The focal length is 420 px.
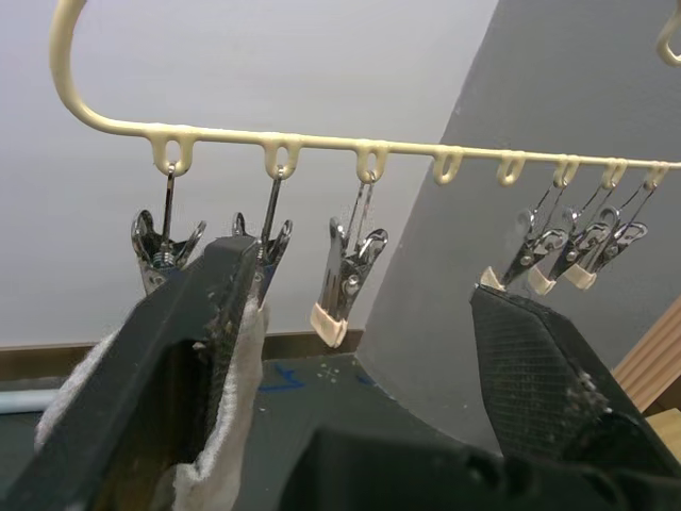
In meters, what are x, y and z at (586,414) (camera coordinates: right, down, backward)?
(0.039, 0.025, -0.065)

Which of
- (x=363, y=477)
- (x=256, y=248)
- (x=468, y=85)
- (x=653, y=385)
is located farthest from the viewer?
(x=468, y=85)

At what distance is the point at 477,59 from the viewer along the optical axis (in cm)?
86.9

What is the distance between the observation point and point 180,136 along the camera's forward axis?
0.536 ft

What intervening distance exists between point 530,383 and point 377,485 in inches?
1.75

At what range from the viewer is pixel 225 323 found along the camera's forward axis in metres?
0.067

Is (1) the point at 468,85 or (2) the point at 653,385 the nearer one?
(2) the point at 653,385

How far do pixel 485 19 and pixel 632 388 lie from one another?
74.0 cm

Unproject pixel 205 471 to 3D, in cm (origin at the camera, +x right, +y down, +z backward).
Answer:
(-2.4, 4.0, -7.6)

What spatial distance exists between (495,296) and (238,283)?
0.061 metres

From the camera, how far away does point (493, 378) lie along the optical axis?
90mm

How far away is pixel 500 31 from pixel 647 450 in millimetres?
939

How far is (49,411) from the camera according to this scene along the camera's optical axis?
0.235ft

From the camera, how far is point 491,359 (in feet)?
0.304

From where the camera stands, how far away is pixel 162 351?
6.1 cm

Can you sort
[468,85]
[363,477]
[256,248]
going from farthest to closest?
[468,85], [256,248], [363,477]

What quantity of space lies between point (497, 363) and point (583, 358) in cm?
2.1

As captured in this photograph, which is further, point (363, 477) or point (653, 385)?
point (653, 385)

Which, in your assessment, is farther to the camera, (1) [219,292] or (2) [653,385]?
(2) [653,385]

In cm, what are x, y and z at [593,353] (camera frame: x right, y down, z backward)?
(4.5, 1.8, -7.3)

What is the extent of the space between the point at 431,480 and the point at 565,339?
1.68 inches

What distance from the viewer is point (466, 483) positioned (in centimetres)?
4.9

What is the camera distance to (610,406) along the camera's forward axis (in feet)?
0.206
